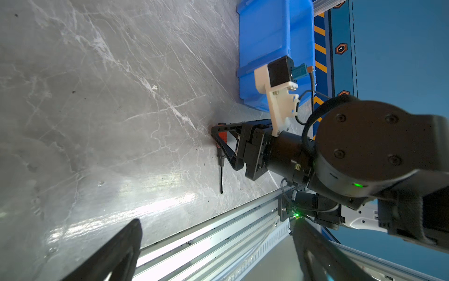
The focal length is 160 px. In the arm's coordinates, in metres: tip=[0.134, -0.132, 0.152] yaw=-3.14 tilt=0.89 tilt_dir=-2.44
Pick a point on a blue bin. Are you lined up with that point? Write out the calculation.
Blue bin: at (276, 22)
Spot straight below the gripper: (138, 186)
Error right in the image ≈ 0.195 m
Error up in the image ≈ 0.254 m
Image right, in the arm's axes = (cos(yaw), sin(yaw)) = (cos(-3.14), sin(-3.14)) = (-1.000, -0.002)
Image up, in the arm's axes = (-sin(yaw), cos(yaw)) = (0.002, -1.000)
Move = error right · image right + error up · image up = 0.195 · (-1.000, -0.002) + 0.254 · (0.002, -1.000) = (-0.194, -0.254) m
Target = tip + move = (0.134, -0.132) + (-0.194, -0.254) = (-0.060, -0.386) m
Length of the move = √((-0.194)² + (-0.254)²) = 0.320 m
Lined up (within 0.02 m)? 0.320 ≥ 0.02, so no
